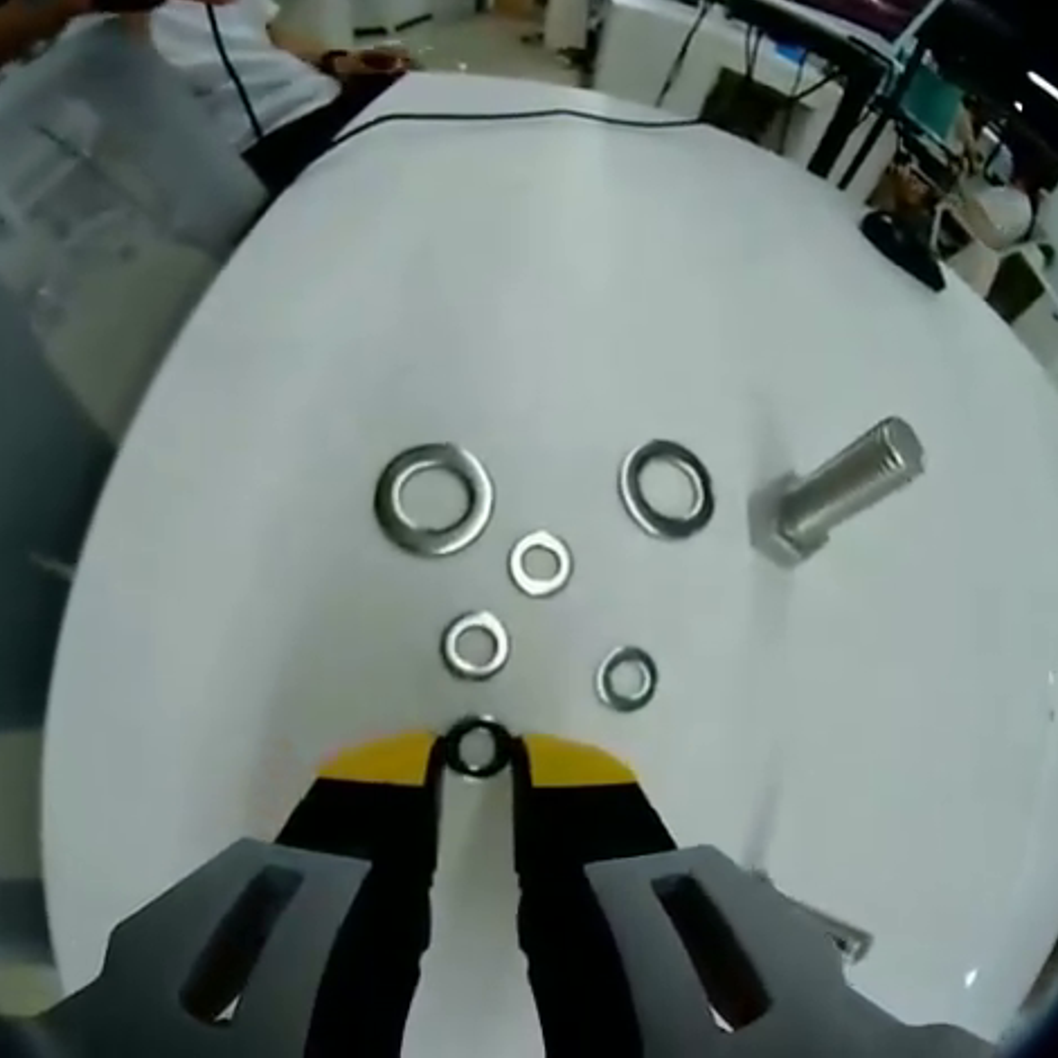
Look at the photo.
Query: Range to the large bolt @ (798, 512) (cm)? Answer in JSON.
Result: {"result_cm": 12.5}
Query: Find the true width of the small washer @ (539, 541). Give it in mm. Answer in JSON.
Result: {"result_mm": 18}
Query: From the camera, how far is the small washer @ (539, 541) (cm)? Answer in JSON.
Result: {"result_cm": 14.1}
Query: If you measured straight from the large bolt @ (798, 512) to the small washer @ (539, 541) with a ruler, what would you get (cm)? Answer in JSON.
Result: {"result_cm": 8.6}
